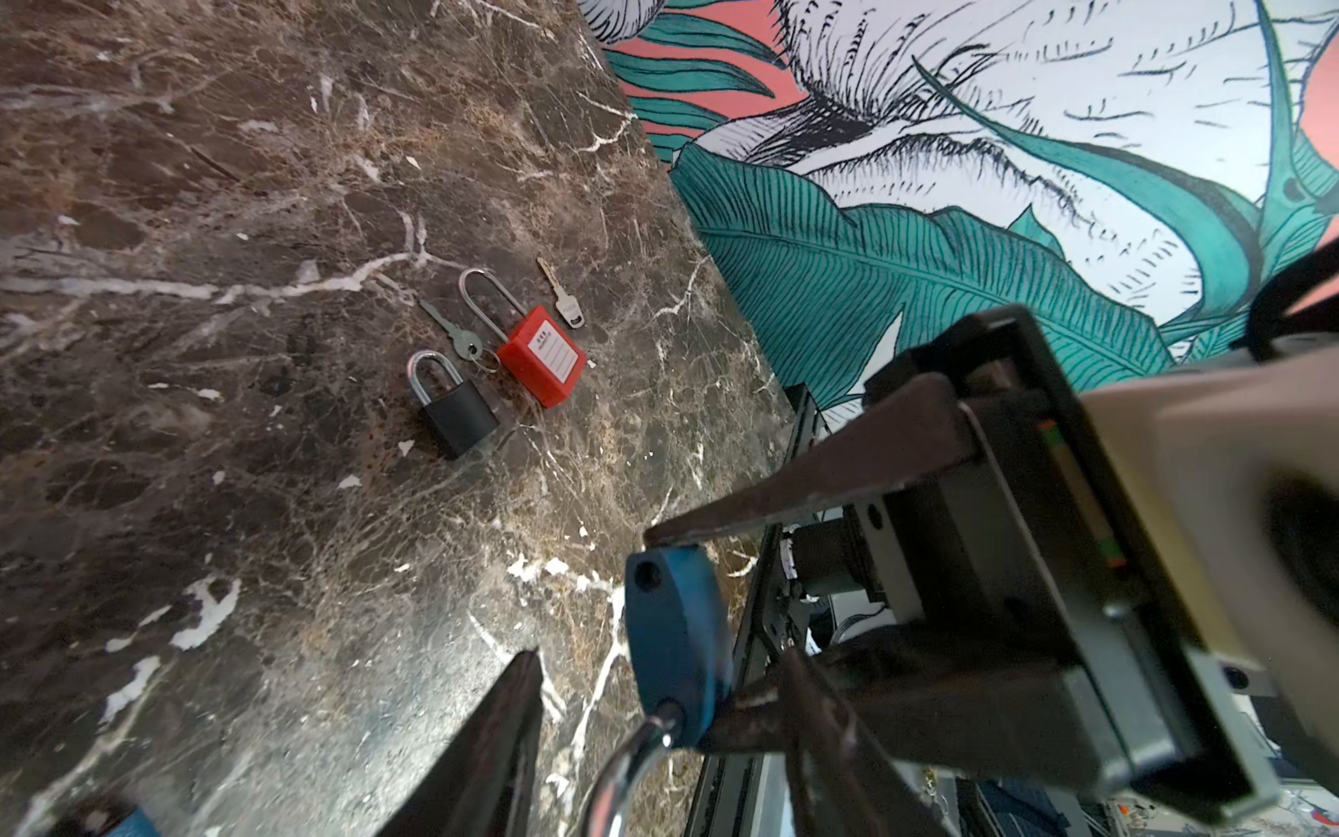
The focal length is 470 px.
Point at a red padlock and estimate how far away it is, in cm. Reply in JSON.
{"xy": [541, 356], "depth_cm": 27.8}
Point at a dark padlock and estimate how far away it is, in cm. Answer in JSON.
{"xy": [457, 416], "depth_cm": 23.2}
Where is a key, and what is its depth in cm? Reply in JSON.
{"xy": [467, 344], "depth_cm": 26.3}
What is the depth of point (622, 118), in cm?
52.4
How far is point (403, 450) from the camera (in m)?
0.217
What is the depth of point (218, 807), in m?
0.140
